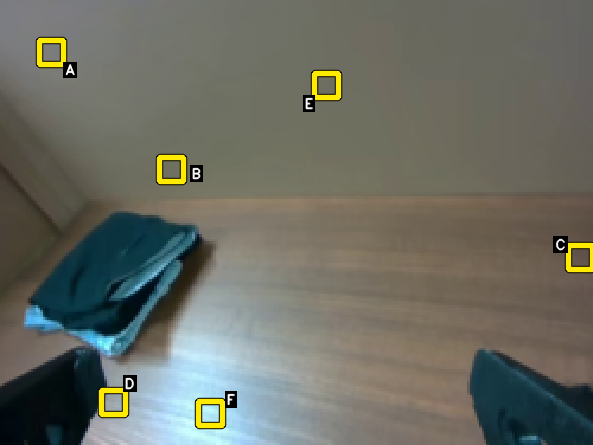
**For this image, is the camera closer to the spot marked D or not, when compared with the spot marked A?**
yes

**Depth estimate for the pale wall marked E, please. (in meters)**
About 0.617 meters from the camera.

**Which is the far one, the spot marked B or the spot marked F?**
Looks like the spot marked B.

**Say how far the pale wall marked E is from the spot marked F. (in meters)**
Around 0.506 meters, point to point.

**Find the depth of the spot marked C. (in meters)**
Roughly 0.562 meters.

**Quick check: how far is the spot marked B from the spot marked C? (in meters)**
Approximately 0.766 meters.

